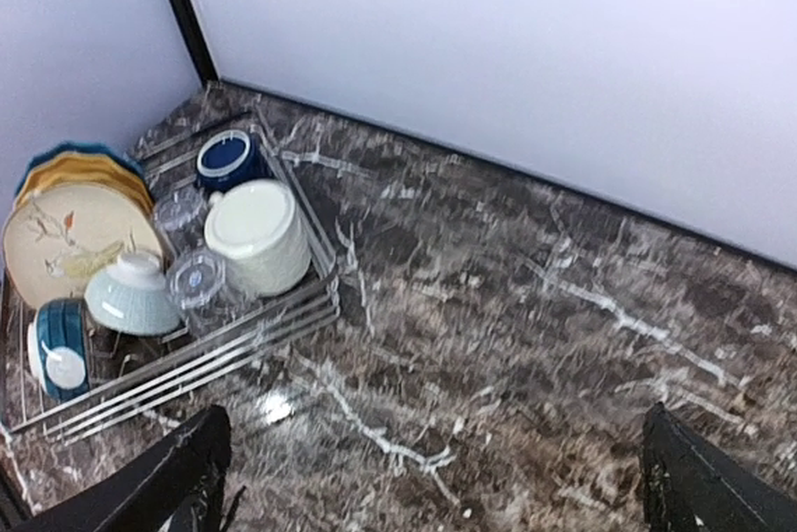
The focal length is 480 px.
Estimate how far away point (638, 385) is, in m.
0.428
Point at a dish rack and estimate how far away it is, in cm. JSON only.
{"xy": [137, 374], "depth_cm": 45.6}
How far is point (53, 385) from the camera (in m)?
0.333
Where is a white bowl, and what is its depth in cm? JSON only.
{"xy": [126, 296], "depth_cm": 39.8}
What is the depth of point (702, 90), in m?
0.445
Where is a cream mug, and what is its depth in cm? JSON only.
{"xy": [253, 226], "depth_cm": 45.3}
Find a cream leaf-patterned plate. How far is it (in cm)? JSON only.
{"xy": [73, 230], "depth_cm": 42.4}
